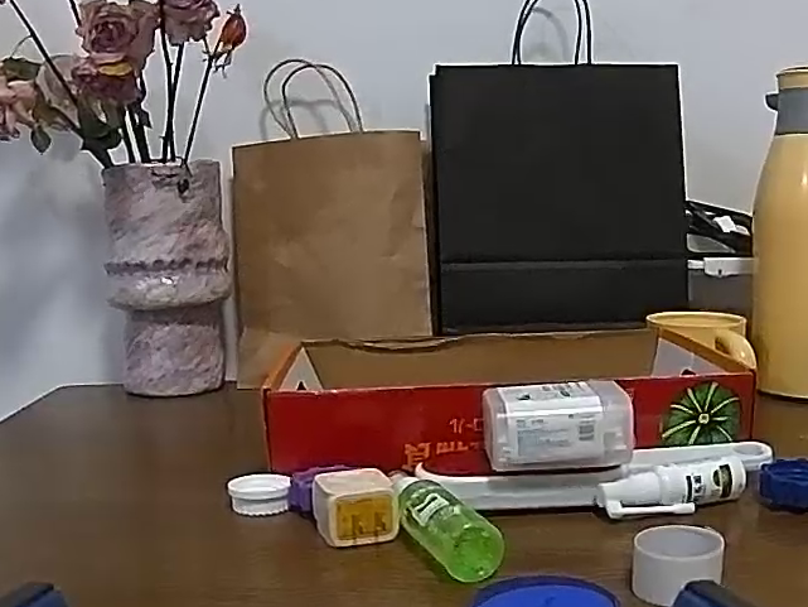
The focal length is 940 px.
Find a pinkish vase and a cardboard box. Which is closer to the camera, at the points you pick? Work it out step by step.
Pinkish vase: pixel (163, 212), depth: about 90.8 cm
Cardboard box: pixel (387, 406), depth: about 58.9 cm
Comparison: 58.9 < 90.8
Answer: cardboard box
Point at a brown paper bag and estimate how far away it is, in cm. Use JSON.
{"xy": [324, 212], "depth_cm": 96.6}
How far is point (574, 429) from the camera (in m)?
0.524
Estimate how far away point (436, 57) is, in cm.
99.1
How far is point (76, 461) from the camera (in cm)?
71.5
